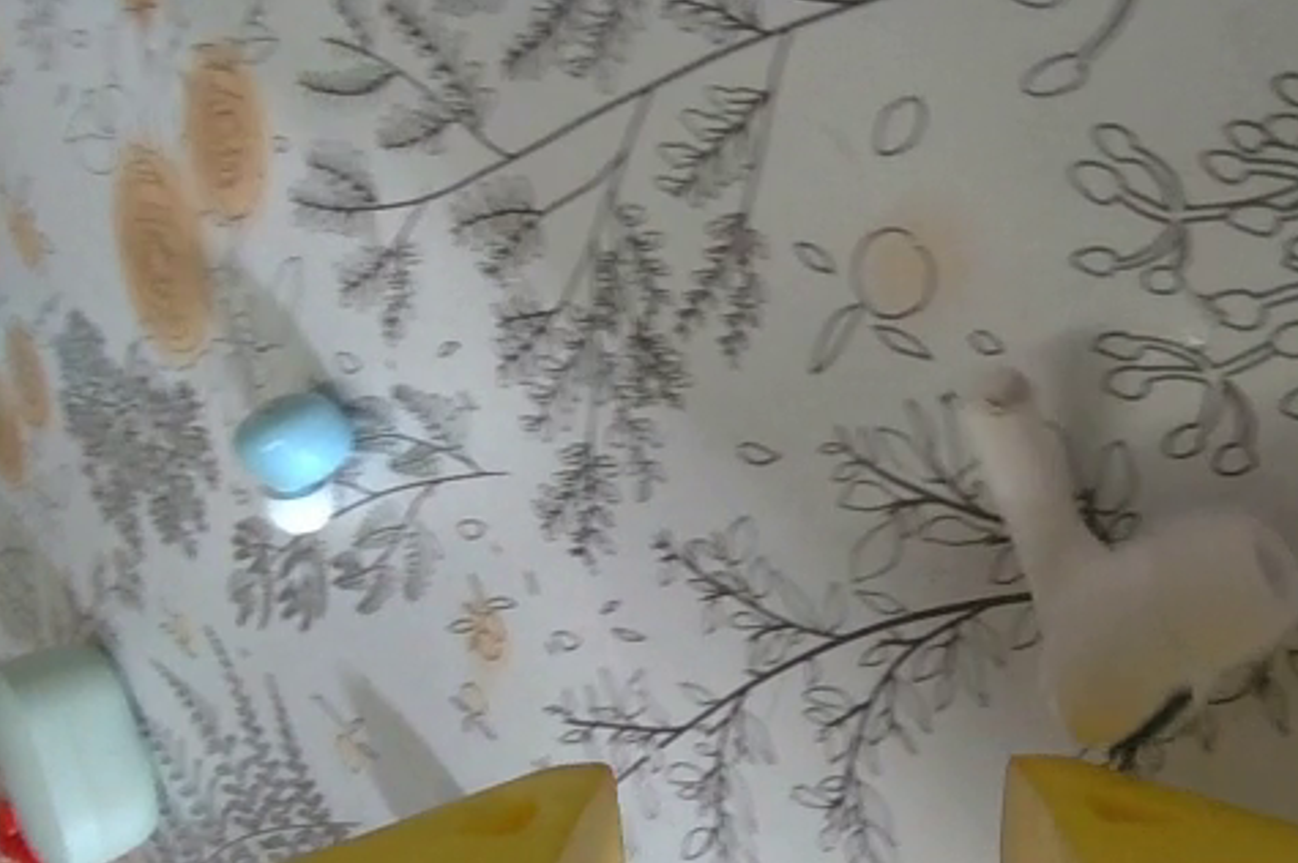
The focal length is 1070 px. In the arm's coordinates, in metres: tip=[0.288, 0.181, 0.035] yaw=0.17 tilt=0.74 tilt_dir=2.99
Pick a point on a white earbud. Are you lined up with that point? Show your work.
White earbud: pixel (1149, 588)
Spot straight below the gripper: (954, 714)
Error right in the picture ≈ 0.019 m
Error up in the picture ≈ 0.018 m
Picture right, in the arm's axes = (cos(yaw), sin(yaw)) = (cos(0.17), sin(0.17)) = (0.986, 0.169)
Picture up, in the arm's axes = (-sin(yaw), cos(yaw)) = (-0.169, 0.986)
Move = error right * picture right + error up * picture up = 0.019 * (0.986, 0.169) + 0.018 * (-0.169, 0.986) = (0.016, 0.021) m
Goal = tip + move = (0.288, 0.181) + (0.016, 0.021) = (0.304, 0.202) m
Length of the move = sqrt(0.016^2 + 0.021^2) = 0.026 m
Lined up (within 0.02 m)? 0.026 >= 0.02, so no
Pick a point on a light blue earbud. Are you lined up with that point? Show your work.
Light blue earbud: pixel (293, 438)
Spot straight below the gripper: (954, 714)
Error right in the picture ≈ -0.112 m
Error up in the picture ≈ 0.015 m
Picture right, in the arm's axes = (cos(yaw), sin(yaw)) = (cos(0.17), sin(0.17)) = (0.986, 0.169)
Picture up, in the arm's axes = (-sin(yaw), cos(yaw)) = (-0.169, 0.986)
Move = error right * picture right + error up * picture up = -0.112 * (0.986, 0.169) + 0.015 * (-0.169, 0.986) = (-0.113, -0.004) m
Goal = tip + move = (0.288, 0.181) + (-0.113, -0.004) = (0.175, 0.177) m
Length of the move = sqrt((-0.113)^2 + (-0.004)^2) = 0.113 m
Lined up (within 0.02 m)? 0.113 >= 0.02, so no
